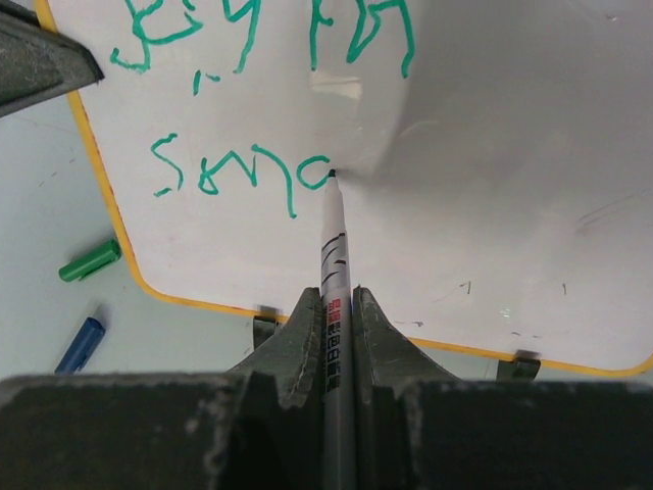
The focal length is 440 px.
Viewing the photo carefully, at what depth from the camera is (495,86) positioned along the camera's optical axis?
0.15 m

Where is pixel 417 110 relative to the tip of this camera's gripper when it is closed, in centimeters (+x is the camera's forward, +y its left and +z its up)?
(1.5, -3.0, 6.8)

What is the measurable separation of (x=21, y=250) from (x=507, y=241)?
31.1 centimetres

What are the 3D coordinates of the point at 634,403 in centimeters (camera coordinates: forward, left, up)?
(3.3, -2.4, -1.2)

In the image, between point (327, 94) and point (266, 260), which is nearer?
point (327, 94)

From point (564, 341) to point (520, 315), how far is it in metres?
0.03

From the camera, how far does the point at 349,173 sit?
0.19 m

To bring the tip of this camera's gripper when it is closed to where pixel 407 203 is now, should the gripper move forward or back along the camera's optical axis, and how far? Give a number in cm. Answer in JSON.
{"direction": "forward", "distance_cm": 4.4}

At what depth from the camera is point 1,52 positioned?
0.17 m

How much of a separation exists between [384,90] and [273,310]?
14.8 cm

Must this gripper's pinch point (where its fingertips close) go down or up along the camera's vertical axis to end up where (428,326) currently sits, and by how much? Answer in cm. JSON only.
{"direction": "down", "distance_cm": 2.8}

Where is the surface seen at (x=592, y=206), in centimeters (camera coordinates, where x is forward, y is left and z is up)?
(17.7, -11.0, 1.6)

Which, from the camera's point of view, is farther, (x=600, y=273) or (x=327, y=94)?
(x=600, y=273)

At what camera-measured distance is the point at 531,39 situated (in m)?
0.14

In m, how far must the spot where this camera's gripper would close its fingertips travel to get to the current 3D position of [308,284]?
0.09

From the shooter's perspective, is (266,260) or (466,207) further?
(266,260)

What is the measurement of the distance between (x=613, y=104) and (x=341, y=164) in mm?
103

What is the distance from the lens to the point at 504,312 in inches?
8.93

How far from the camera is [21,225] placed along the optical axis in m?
0.31

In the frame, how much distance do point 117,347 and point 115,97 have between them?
17.7 centimetres

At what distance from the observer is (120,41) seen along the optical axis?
0.17 m

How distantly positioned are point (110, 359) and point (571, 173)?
0.29 meters

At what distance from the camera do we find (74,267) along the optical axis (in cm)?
29.2

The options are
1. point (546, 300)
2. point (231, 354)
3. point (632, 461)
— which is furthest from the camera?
point (231, 354)

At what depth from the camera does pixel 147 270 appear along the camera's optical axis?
0.26 meters

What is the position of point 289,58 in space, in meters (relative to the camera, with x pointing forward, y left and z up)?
(0.161, 0.013, 0.068)

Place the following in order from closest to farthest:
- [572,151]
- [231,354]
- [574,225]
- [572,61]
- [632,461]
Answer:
[632,461]
[572,61]
[572,151]
[574,225]
[231,354]
